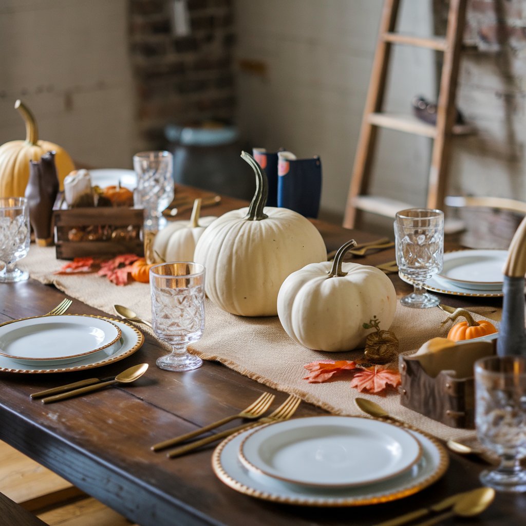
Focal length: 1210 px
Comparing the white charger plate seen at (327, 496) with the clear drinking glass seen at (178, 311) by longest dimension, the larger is the white charger plate.
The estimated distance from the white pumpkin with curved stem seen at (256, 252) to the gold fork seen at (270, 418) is 0.40 m.
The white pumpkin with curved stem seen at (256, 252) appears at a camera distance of 1.85 m.
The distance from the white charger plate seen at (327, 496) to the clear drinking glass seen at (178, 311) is 0.43 m.
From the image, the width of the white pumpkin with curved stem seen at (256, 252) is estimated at 0.18 m.
